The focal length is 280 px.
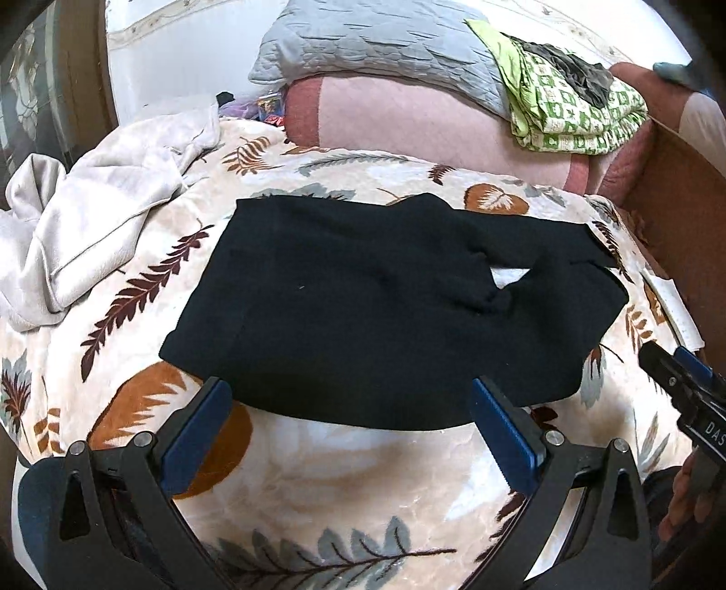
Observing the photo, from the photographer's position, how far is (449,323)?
8.67 inches

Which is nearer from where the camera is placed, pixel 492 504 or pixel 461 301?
pixel 492 504

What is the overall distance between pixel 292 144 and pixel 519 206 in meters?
0.506

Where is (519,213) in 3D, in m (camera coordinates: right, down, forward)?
(0.290, -0.143, 0.397)

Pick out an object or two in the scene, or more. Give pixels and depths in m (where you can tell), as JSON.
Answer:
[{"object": "crumpled beige cloth", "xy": [91, 227]}, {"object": "leaf-patterned blanket", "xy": [363, 477], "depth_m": 0.151}]

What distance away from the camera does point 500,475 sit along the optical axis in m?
0.146

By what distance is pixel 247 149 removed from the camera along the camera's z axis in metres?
0.469

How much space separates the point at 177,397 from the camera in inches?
6.78

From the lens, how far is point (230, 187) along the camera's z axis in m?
0.390

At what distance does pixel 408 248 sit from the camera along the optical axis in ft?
0.910

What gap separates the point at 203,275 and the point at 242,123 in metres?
0.490

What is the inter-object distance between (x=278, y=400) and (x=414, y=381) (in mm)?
95

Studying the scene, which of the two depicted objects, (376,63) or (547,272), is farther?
(376,63)

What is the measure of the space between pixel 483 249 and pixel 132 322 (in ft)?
1.222

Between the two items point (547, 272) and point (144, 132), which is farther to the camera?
point (144, 132)

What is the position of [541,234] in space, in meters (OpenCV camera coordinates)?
(0.277, -0.089, 0.326)

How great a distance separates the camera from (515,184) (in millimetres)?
488

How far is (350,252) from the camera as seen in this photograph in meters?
0.267
